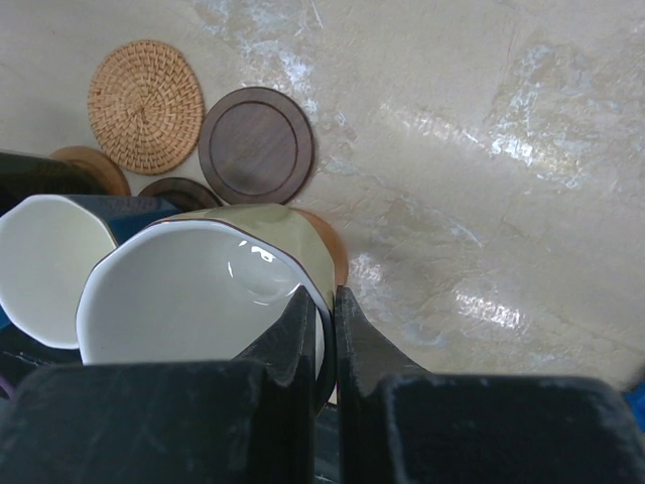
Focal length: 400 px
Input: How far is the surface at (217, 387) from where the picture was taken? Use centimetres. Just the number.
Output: 3.3
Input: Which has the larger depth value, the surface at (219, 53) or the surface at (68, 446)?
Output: surface at (219, 53)
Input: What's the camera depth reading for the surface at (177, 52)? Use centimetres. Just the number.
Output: 29.4
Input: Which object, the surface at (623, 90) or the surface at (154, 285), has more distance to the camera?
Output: surface at (623, 90)
